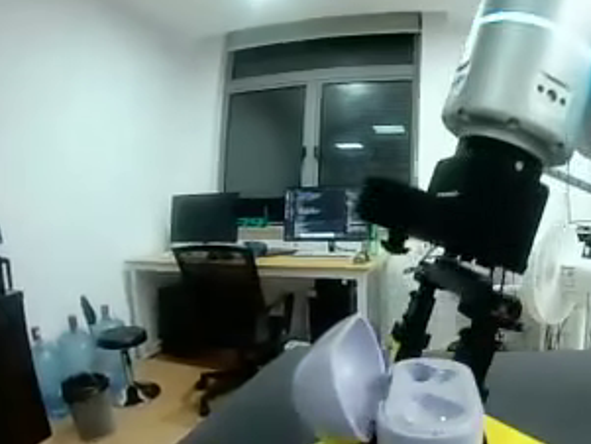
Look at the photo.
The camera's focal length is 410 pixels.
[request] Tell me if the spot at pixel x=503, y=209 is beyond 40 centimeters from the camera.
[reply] No
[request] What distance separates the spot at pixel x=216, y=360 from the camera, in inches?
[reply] The depth is 108.9 inches.
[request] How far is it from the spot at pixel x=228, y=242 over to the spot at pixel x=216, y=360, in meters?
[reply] ~0.812 meters
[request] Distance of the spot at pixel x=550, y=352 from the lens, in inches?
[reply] The depth is 22.1 inches.
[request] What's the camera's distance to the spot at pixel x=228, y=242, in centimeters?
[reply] I'd say 282.4 centimeters.
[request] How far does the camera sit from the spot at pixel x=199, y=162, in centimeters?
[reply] I'd estimate 341.6 centimeters.
